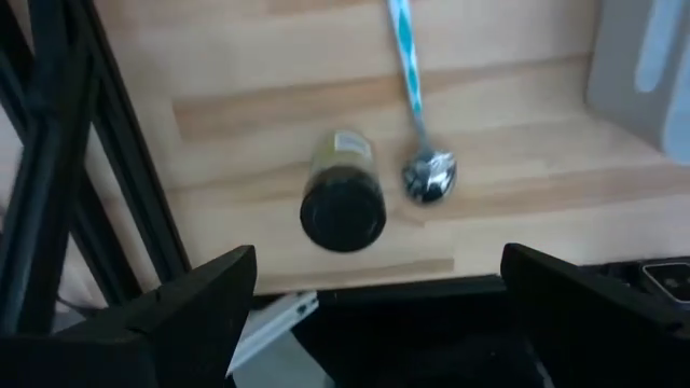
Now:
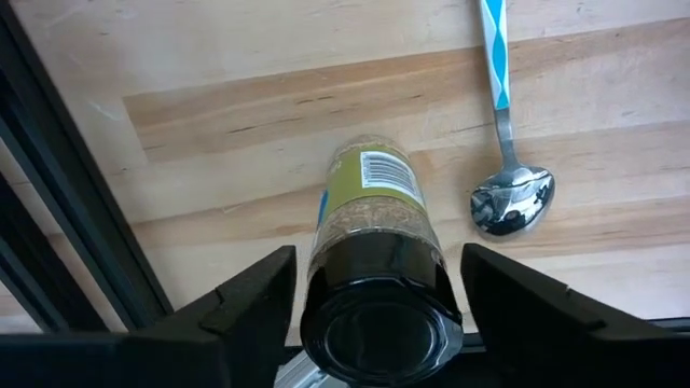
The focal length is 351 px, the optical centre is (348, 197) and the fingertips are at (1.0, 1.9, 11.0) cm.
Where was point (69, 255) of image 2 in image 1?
[117, 216]
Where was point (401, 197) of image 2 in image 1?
[358, 153]
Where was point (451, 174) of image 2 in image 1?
[389, 157]
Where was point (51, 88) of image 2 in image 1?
[125, 94]
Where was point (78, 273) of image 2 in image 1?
[121, 231]
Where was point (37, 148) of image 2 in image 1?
[114, 133]
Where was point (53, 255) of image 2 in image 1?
[105, 216]
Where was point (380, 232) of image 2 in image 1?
[346, 166]
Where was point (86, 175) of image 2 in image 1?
[141, 152]
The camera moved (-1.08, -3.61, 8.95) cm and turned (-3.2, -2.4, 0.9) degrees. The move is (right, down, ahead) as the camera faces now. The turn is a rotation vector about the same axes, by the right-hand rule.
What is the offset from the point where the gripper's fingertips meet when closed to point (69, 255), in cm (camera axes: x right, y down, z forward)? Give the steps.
Same point in image 1: (117, 216)
Lens distortion: small
With the camera's turn undone = (117, 216) rotated by (3.2, 2.4, -0.9) degrees = (138, 200)
Parallax in x = 138 - 69 = 69 px
Pixels from centre = 138 - 348 = -210 px
Depth = (focal length · move right - pixels from centre · move ahead) / parallax = (351 · (-1.08) - (-210) · 8.95) / 69 = (-379.08 - (-1879.5)) / 69 = 1500.42 / 69 = 21.7 cm
Right of the camera ≈ -17.5 cm
Down from the camera ≈ 3.7 cm
From the fingertips = (right, down, depth) - fingertips = (-17.5, 3.7, 21.7) - (1.0, 1.9, 11.0) = (-18.5, 1.8, 10.7) cm
Between the fingers? no
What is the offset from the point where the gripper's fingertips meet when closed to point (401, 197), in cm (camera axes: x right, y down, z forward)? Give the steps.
Same point in image 1: (358, 153)
Lens distortion: small
With the camera's turn undone = (358, 153) rotated by (3.2, 2.4, -0.9) degrees = (372, 133)
Parallax in y = 133 - 197 = -64 px
Pixels from centre = 133 - 197 = -64 px
Depth = (focal length · move down - pixels from centre · move ahead) / parallax = (351 · (-3.61) - (-64) · 8.95) / (-64) = (-1267.11 - (-572.8)) / (-64) = -694.31 / (-64) = 10.8 cm
Right of the camera = (x - centre x) · depth / focal length = (401 - 348) · 10.8 / 351 = 1.6 cm
Down from the camera = (y - centre y) · depth / focal length = (197 - 197) · 10.8 / 351 = 0.0 cm
From the fingertips = (right, down, depth) - fingertips = (1.6, 0.0, 10.8) - (1.0, 1.9, 11.0) = (0.6, -1.9, -0.2) cm
Between the fingers? no
